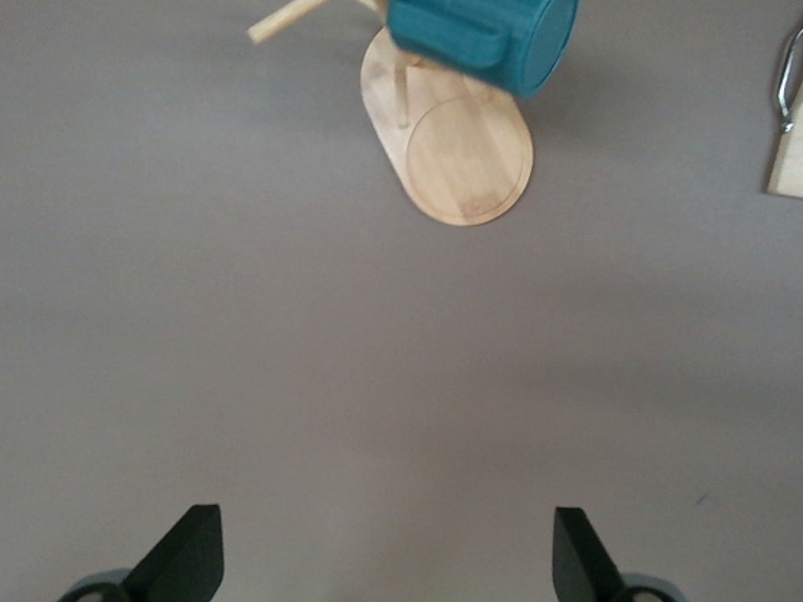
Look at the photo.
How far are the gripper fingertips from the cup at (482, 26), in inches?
Roughly 11.4 in.

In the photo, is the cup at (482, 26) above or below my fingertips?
Above.

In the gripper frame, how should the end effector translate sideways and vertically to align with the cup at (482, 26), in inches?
1.8 in right / 8.7 in up.

